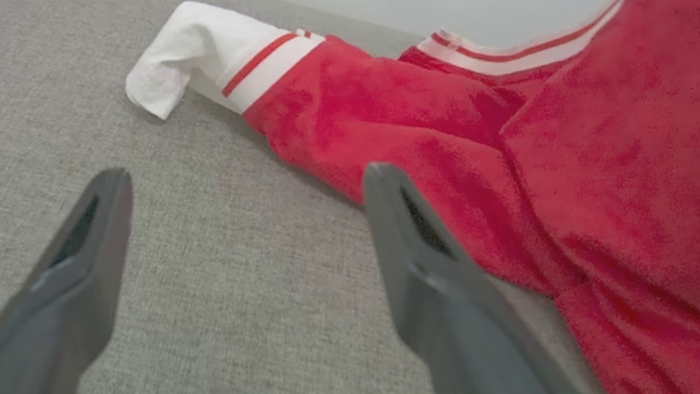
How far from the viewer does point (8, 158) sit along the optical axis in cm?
22.7

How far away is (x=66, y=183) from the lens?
22.7 centimetres

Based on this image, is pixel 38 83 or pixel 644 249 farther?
pixel 38 83

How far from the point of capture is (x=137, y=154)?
9.77 inches

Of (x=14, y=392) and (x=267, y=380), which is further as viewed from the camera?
(x=267, y=380)

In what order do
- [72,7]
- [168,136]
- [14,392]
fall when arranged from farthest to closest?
1. [72,7]
2. [168,136]
3. [14,392]

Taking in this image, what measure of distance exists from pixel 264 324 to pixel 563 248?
0.339ft

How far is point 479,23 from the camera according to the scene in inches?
22.43

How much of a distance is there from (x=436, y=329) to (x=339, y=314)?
0.144m

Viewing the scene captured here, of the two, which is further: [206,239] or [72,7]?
[72,7]

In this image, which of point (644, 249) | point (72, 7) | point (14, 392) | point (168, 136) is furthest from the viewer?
point (72, 7)

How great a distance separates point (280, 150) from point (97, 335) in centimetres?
18.0

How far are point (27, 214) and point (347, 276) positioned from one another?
0.124m

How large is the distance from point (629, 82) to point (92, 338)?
0.173 meters

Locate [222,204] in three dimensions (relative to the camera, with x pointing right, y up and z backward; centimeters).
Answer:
(-5.3, -0.3, -24.2)

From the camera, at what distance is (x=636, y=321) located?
21.0cm

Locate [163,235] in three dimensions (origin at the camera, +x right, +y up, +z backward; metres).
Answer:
(-0.071, -0.015, -0.224)

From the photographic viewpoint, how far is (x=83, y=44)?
0.298 meters

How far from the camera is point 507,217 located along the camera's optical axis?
23.0cm

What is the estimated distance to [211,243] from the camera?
22.7cm

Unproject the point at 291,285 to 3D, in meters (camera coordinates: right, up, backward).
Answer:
(-0.022, -0.032, -0.225)

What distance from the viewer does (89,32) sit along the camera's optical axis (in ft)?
1.013

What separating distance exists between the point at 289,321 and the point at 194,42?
0.120 metres
